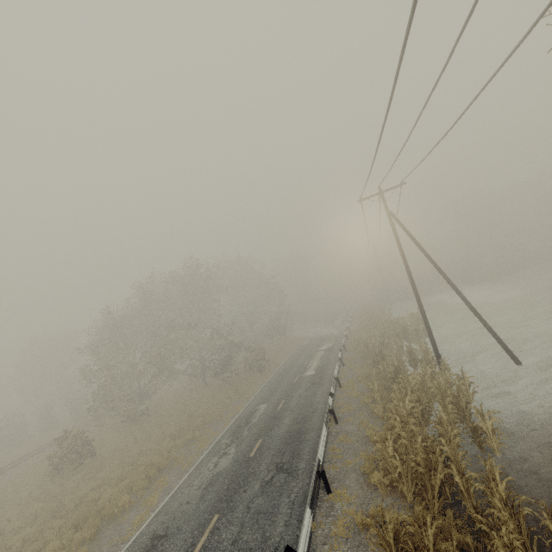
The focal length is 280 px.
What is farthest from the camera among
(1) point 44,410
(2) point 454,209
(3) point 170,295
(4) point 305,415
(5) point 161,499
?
(2) point 454,209

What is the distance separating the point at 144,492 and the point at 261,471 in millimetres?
6767

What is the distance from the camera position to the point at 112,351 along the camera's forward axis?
25.9 metres

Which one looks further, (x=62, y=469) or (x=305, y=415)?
(x=62, y=469)

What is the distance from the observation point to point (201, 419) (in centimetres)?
2189

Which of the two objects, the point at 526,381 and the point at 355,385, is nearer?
the point at 526,381

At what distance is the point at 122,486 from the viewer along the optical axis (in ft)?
49.5

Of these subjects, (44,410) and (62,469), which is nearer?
(62,469)

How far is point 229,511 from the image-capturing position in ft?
34.5

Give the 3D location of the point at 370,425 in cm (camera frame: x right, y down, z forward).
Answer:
(471, 746, 1375)

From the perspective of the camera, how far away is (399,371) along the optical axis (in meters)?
16.3

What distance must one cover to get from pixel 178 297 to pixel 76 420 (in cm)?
2075

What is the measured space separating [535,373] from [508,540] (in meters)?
11.9

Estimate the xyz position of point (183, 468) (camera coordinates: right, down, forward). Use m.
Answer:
(-5.17, 10.75, 15.40)

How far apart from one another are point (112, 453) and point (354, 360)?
834 inches

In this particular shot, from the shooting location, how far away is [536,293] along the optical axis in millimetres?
29500

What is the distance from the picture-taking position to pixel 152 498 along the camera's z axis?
13438mm

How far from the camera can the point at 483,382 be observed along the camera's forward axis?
1508 centimetres

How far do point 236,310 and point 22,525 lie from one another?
33.8 m

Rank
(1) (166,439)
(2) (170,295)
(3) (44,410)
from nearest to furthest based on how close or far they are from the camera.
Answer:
(1) (166,439) < (2) (170,295) < (3) (44,410)
